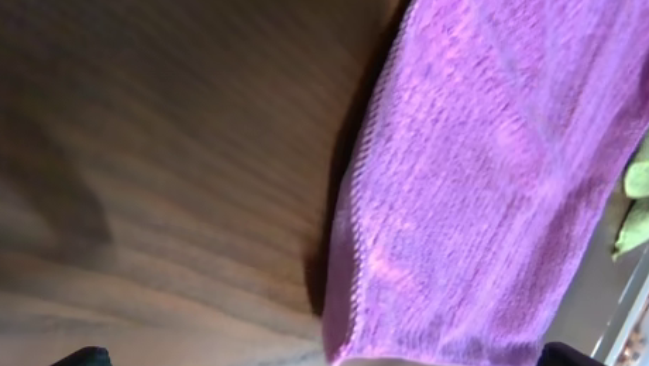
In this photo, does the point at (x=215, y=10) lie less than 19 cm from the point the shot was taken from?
Yep
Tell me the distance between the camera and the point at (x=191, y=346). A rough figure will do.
15 cm
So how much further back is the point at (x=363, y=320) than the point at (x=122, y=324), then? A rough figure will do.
7 cm
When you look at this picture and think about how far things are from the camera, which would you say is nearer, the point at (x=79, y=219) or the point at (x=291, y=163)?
The point at (x=79, y=219)
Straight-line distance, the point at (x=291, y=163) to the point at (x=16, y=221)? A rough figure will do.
8 cm
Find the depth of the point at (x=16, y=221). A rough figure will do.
10 cm
